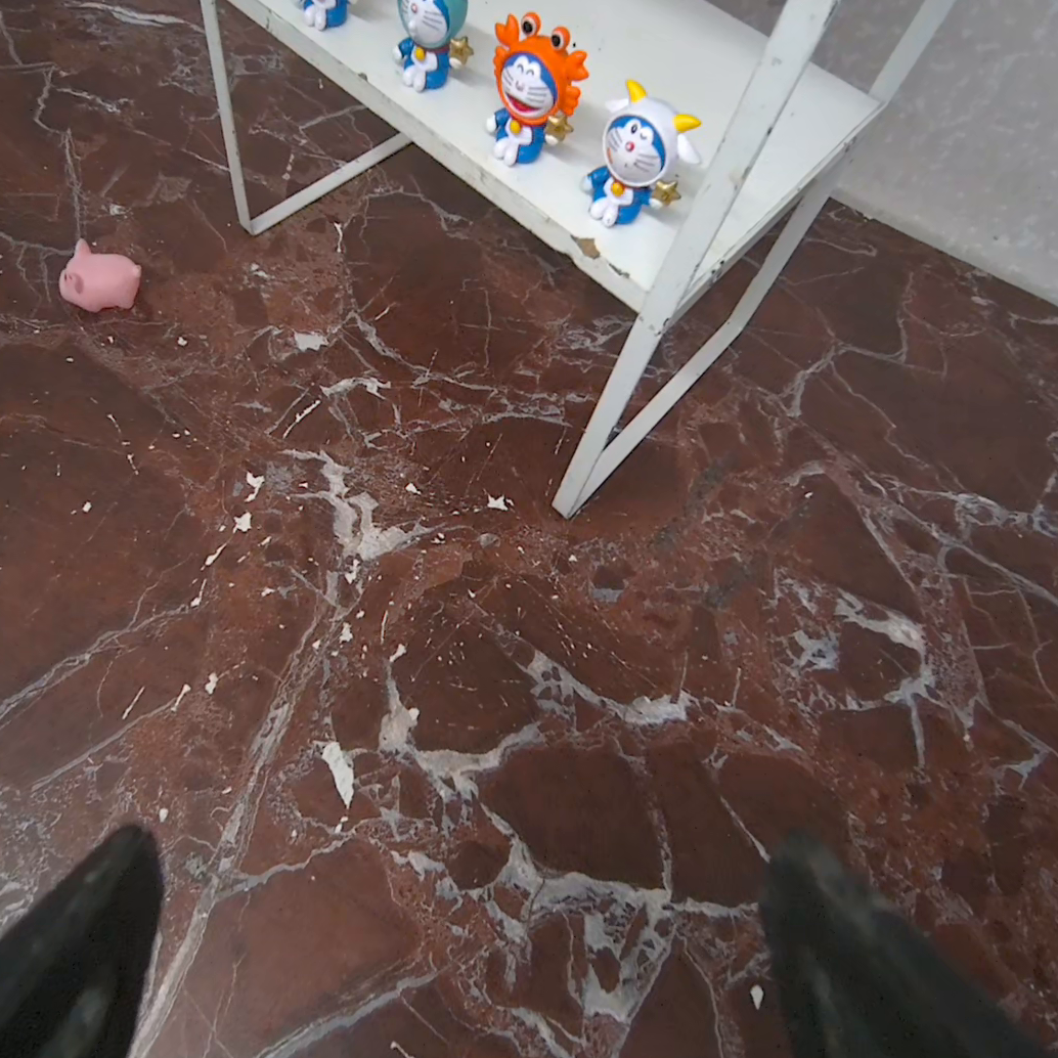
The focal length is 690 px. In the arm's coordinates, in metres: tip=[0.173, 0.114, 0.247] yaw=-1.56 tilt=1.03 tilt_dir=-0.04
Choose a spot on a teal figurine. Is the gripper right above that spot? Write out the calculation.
Teal figurine: pixel (433, 4)
Spot straight below the gripper: (396, 904)
Error right in the image ≈ 0.000 m
Error up in the image ≈ 0.292 m
Image right, in the arm's axes = (cos(yaw), sin(yaw)) = (cos(-1.56), sin(-1.56)) = (0.011, -1.000)
Image up, in the arm's axes = (-sin(yaw), cos(yaw)) = (1.000, 0.011)
Move = error right * image right + error up * image up = 0.000 * (0.011, -1.000) + 0.292 * (1.000, 0.011) = (0.292, 0.003) m
New position = tip + move = (0.173, 0.114) + (0.292, 0.003) = (0.465, 0.117) m
Length of the move = sqrt(0.292^2 + 0.003^2) = 0.292 m
Lined up (within 0.02 m)? 0.292 >= 0.02, so no
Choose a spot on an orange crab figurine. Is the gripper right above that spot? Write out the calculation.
Orange crab figurine: pixel (535, 63)
Spot straight below the gripper: (396, 904)
Error right in the image ≈ 0.040 m
Error up in the image ≈ 0.252 m
Image right, in the arm's axes = (cos(yaw), sin(yaw)) = (cos(-1.56), sin(-1.56)) = (0.011, -1.000)
Image up, in the arm's axes = (-sin(yaw), cos(yaw)) = (1.000, 0.011)
Move = error right * image right + error up * image up = 0.040 * (0.011, -1.000) + 0.252 * (1.000, 0.011) = (0.252, -0.037) m
New position = tip + move = (0.173, 0.114) + (0.252, -0.037) = (0.425, 0.077) m
Length of the move = sqrt(0.252^2 + (-0.037)^2) = 0.255 m
Lined up (within 0.02 m)? 0.255 >= 0.02, so no
